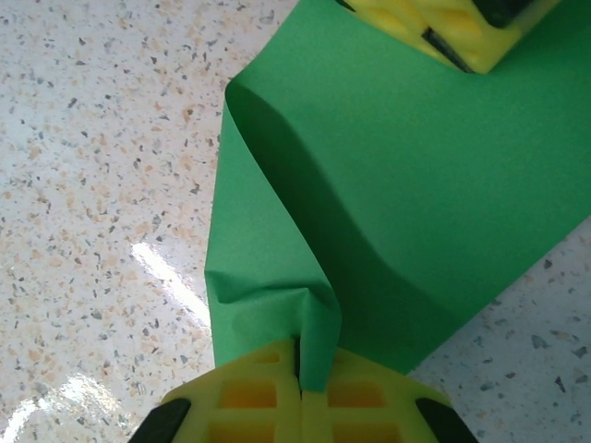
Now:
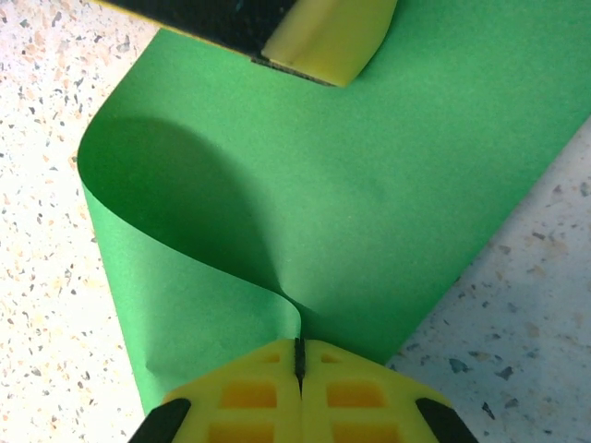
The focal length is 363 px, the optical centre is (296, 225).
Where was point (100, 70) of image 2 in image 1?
[236, 36]
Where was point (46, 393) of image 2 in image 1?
[103, 338]
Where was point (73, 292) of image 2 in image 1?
[158, 238]
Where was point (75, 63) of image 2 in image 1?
[211, 25]
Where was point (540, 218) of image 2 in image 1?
out of view
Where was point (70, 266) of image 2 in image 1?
[161, 213]
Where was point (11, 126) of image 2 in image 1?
[126, 72]
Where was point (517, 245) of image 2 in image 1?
out of view
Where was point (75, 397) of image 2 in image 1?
[136, 344]
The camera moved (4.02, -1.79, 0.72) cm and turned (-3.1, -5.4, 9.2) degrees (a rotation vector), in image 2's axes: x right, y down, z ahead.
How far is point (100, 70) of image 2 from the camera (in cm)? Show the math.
Match in image 1: (236, 36)
Lens distortion: small
With the camera's turn undone = (236, 36) rotated by (3.1, 5.4, -9.2) degrees = (238, 23)
Disparity in x = 238 - 100 = 138 px
Pixels from centre = 238 - 296 = -58 px
Depth = (focal length * move right - pixels from centre * move ahead) / disparity = (363 * 4.02 - (-58) * 0.72) / 138 = (1459.26 - (-41.76)) / 138 = 1501.02 / 138 = 10.9 cm
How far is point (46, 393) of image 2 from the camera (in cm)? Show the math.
Match in image 1: (103, 338)
Lens distortion: small
With the camera's turn undone = (103, 338) rotated by (3.1, 5.4, -9.2) degrees = (165, 338)
Disparity in x = 165 - 46 = 119 px
Pixels from centre = 165 - 296 = -131 px
Depth = (focal length * move right - pixels from centre * move ahead) / disparity = (363 * 4.02 - (-131) * 0.72) / 119 = (1459.26 - (-94.32)) / 119 = 1553.58 / 119 = 13.1 cm
